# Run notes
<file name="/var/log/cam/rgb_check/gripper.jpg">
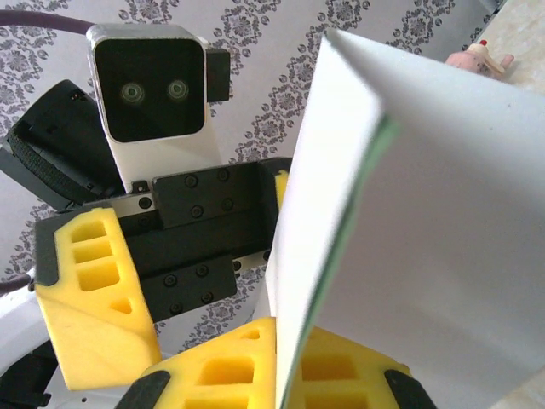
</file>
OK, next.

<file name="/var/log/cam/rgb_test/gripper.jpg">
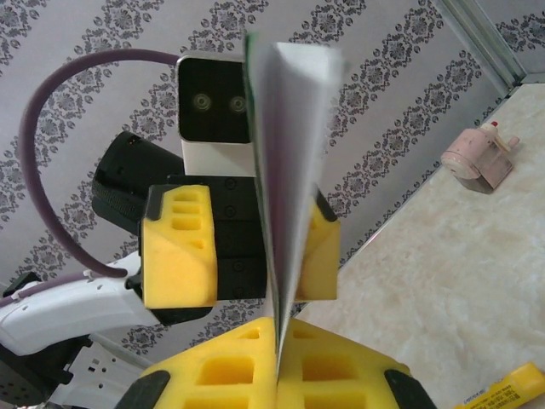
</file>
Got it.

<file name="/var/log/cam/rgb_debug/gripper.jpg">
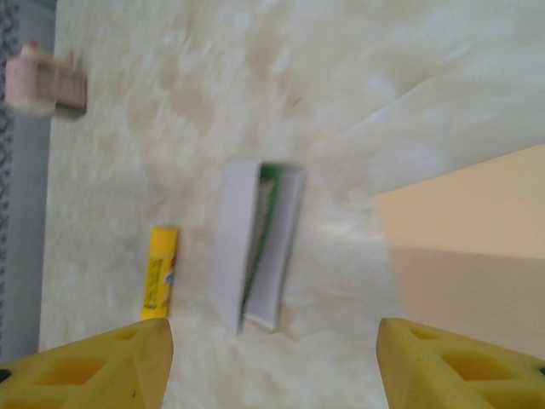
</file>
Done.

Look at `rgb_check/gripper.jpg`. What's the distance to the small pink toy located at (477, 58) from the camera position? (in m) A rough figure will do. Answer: 0.42 metres.
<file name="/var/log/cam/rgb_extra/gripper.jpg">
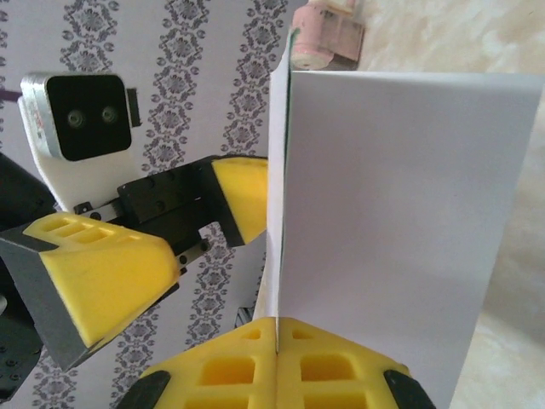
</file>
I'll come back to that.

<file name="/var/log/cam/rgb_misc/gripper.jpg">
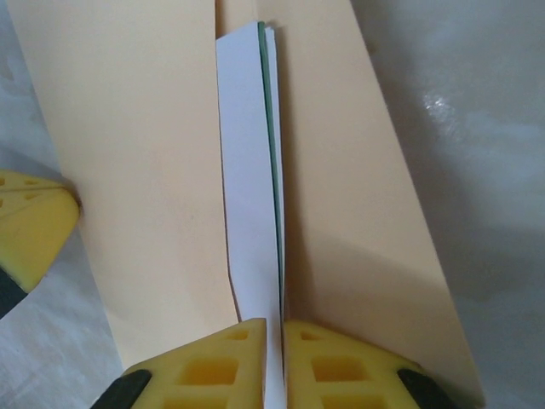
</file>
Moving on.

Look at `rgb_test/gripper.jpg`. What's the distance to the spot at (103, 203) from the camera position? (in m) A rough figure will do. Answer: 0.25 metres.
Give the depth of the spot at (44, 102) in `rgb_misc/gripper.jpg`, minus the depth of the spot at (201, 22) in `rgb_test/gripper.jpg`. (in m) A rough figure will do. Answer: -0.45 metres.
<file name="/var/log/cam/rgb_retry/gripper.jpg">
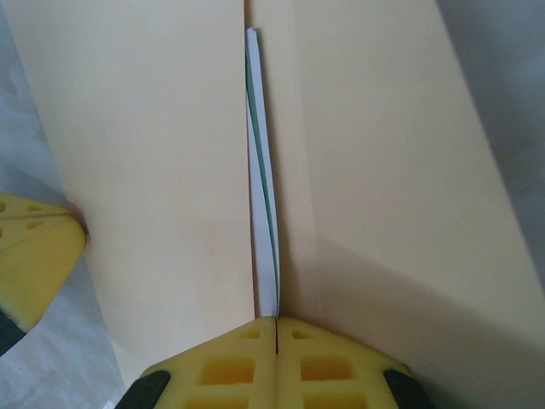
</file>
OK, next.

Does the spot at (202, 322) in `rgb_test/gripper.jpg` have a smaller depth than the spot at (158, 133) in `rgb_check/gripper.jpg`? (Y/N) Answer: N.
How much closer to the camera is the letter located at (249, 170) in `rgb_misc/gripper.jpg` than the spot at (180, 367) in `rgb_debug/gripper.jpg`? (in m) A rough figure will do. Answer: 0.24 metres.
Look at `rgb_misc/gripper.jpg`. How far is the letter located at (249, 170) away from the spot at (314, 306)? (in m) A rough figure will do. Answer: 0.04 metres.
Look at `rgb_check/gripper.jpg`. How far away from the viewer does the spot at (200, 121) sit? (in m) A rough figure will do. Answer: 0.16 metres.
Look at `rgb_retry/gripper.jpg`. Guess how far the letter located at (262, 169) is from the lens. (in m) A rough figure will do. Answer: 0.08 metres.
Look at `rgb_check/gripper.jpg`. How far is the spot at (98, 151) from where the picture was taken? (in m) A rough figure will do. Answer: 0.20 metres.
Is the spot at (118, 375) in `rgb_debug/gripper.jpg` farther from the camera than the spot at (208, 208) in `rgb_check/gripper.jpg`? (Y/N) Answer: N.
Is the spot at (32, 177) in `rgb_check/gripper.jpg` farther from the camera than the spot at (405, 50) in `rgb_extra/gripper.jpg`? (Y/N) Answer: N.
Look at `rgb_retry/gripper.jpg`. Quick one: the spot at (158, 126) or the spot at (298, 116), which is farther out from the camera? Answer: The spot at (158, 126).
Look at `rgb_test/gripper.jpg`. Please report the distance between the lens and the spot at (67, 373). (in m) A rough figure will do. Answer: 0.39 metres.
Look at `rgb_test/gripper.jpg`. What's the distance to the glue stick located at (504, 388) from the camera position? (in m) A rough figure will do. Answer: 0.32 metres.
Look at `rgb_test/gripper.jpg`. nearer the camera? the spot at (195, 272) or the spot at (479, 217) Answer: The spot at (195, 272).
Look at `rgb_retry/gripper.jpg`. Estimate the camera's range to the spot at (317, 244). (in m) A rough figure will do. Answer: 0.08 metres.
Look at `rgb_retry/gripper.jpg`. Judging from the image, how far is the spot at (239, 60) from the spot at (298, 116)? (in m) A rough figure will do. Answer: 0.02 metres.
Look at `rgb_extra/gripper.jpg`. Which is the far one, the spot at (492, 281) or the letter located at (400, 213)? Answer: The spot at (492, 281).
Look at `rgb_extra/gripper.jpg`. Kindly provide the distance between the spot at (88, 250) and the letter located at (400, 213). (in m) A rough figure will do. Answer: 0.10 metres.
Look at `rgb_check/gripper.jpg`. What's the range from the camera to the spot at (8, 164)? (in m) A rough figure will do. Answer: 0.20 metres.
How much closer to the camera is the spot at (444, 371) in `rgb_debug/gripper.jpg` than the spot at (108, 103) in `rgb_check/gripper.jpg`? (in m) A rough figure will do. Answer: 0.07 metres.
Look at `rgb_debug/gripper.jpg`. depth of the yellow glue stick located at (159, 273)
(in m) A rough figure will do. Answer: 0.33 metres.
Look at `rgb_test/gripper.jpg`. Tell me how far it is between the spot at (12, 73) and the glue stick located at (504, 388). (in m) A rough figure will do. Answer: 0.83 metres.
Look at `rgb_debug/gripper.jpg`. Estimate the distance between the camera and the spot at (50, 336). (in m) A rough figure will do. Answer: 0.55 metres.
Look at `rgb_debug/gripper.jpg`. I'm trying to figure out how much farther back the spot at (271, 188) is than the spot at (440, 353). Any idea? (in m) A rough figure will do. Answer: 0.18 metres.
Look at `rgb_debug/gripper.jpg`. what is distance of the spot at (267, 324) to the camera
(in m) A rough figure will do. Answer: 0.27 metres.
